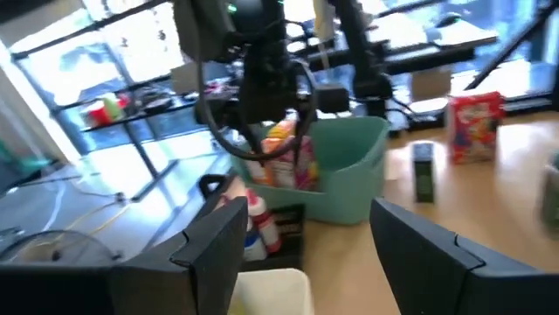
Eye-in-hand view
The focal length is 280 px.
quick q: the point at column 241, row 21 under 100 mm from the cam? no
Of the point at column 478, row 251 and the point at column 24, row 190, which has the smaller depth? the point at column 478, row 251
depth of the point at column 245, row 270 ~392 mm
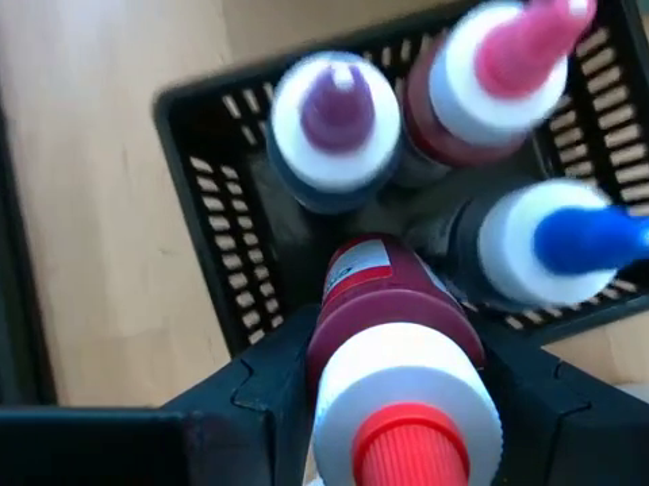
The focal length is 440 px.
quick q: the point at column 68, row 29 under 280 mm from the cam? yes
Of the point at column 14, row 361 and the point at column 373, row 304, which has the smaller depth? the point at column 373, row 304
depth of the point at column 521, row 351 ~76 mm
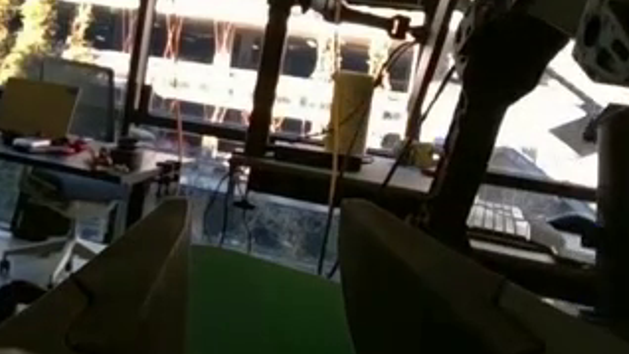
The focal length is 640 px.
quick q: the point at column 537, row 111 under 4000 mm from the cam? yes
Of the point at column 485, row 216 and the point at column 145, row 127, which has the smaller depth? the point at column 485, row 216
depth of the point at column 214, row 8 ~3215 mm
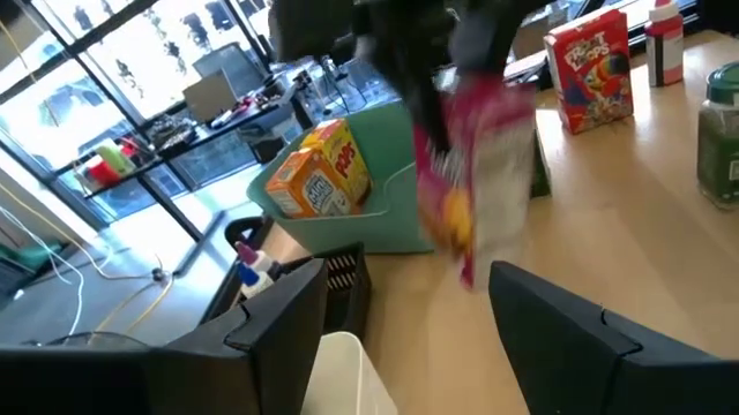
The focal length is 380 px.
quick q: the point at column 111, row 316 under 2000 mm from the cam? no
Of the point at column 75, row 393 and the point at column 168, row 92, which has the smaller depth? the point at column 75, row 393
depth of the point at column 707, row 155 ~295 mm
